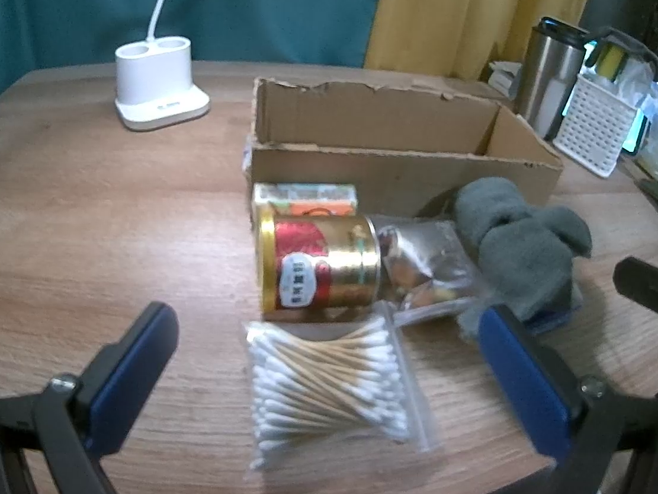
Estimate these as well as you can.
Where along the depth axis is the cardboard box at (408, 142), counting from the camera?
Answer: 36.4 centimetres.
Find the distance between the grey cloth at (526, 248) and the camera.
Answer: 17.8 centimetres.
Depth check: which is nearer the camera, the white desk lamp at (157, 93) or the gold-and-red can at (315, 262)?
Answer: The gold-and-red can.
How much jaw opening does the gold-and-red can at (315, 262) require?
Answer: 6.3 centimetres.
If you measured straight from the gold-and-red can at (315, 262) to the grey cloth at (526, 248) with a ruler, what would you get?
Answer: 11.6 centimetres.
